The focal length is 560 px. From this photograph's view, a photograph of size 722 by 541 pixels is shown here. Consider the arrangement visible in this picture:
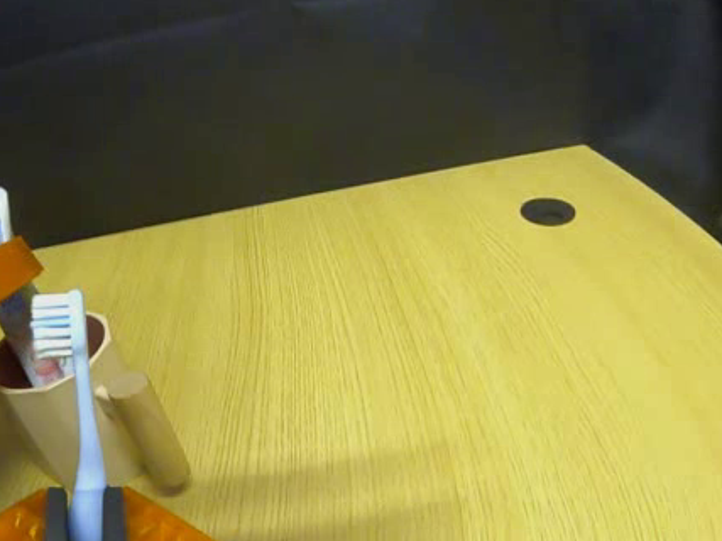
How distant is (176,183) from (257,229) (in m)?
0.10

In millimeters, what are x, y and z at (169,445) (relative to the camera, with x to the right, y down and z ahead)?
(-83, 93, 232)

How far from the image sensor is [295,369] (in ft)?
1.17

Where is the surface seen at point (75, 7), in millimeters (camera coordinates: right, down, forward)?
(-222, -268, 381)

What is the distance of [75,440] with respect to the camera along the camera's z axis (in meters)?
0.24

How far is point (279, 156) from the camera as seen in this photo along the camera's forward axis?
0.55 m

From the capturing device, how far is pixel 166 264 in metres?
0.50

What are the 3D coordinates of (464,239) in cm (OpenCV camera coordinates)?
(9.2, -2.9, 47.1)

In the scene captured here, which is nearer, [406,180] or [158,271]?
[158,271]

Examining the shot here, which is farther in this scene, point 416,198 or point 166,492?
point 416,198

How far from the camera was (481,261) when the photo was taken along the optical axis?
1.441 feet

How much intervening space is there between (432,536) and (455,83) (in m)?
0.45

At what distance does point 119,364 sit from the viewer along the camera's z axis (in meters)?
0.25

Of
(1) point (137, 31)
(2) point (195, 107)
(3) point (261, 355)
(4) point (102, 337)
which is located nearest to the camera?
(4) point (102, 337)

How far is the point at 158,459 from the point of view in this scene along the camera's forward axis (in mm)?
233

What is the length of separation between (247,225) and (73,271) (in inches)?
7.61

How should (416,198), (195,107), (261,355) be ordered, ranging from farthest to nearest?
(416,198) → (195,107) → (261,355)

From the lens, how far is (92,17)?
0.39 metres

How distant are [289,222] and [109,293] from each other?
196 millimetres

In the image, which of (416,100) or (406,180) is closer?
(416,100)

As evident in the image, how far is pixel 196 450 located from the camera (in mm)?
297

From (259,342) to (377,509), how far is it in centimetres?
17.5

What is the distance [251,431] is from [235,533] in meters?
0.08
